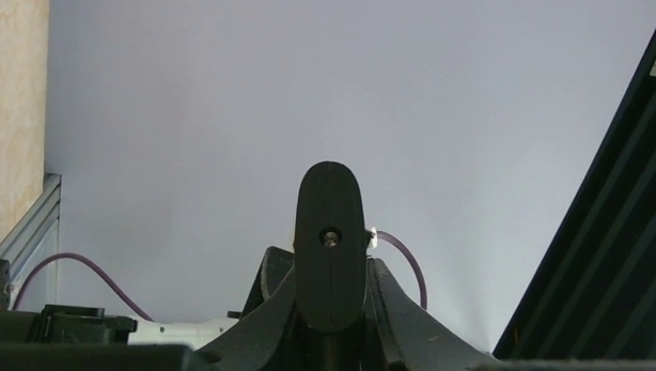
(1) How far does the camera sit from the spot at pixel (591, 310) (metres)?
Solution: 2.209 metres
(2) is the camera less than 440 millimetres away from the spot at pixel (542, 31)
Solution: no
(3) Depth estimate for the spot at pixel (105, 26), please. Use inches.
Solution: 25.4 inches
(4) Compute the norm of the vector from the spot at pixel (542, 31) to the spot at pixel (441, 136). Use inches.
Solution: 9.2 inches
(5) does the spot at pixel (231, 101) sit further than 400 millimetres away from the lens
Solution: yes
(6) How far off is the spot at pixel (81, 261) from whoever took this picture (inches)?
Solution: 30.2 inches
